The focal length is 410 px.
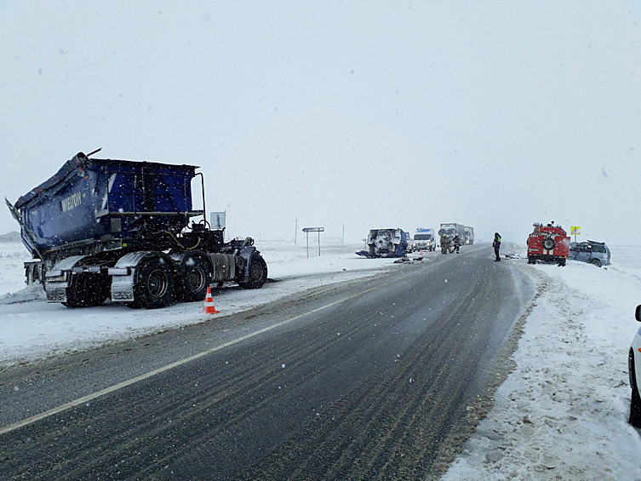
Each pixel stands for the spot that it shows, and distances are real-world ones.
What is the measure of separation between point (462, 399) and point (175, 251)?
8963 mm

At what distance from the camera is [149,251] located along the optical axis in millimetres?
9734

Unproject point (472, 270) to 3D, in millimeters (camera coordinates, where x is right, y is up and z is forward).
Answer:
(6982, -1365, 18703)

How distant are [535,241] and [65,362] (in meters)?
23.8

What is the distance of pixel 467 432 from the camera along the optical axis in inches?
131

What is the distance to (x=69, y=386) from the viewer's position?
4445 mm

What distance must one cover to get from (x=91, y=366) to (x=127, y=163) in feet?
20.3

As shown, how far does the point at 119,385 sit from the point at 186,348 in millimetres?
1521

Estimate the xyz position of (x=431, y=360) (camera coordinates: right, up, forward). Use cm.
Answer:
(144, -156, 532)

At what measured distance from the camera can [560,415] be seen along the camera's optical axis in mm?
3615

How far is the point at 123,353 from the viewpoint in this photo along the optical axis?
228 inches

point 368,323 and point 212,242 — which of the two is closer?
point 368,323

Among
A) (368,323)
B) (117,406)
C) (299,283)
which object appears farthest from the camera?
(299,283)

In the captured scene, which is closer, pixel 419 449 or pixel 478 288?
pixel 419 449

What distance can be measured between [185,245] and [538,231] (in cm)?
2023

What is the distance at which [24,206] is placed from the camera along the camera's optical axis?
1245 centimetres

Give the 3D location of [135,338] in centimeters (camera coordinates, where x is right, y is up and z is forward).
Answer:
(-305, -162, 675)

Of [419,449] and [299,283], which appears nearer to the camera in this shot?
[419,449]

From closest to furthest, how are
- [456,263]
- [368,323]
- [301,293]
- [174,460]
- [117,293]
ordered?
[174,460] < [368,323] < [117,293] < [301,293] < [456,263]

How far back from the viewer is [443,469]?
2.78m

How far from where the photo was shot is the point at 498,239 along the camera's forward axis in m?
26.6

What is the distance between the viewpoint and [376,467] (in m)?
2.82

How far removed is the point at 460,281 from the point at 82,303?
11640 millimetres
